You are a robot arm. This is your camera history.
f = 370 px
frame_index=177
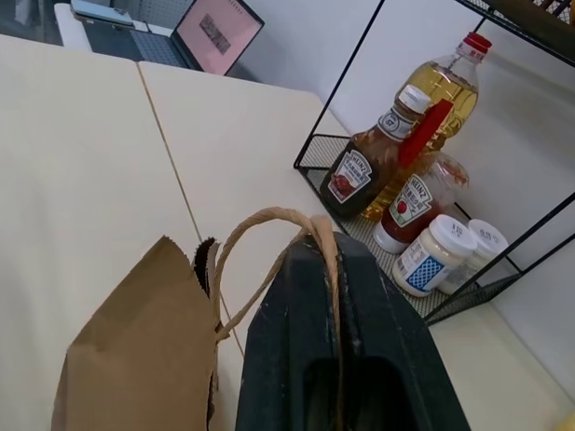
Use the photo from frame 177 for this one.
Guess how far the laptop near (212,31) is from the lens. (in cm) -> 99.0
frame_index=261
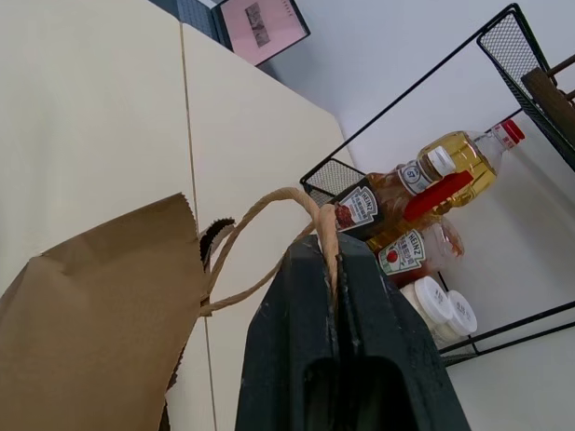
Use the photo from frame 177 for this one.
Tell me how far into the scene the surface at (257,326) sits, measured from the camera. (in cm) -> 6.8
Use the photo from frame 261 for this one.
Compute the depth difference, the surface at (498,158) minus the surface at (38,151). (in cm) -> 16.6
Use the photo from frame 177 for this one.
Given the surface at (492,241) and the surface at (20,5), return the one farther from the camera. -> surface at (20,5)
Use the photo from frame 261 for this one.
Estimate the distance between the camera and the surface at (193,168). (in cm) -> 41.5
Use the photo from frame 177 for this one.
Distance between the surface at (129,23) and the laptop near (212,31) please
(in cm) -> 26.4
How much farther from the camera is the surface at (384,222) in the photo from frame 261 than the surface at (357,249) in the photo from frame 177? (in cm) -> 39.0
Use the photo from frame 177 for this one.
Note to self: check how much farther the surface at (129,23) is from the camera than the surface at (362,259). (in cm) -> 97.0
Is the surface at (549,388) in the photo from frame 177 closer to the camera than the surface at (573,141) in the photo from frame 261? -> No.
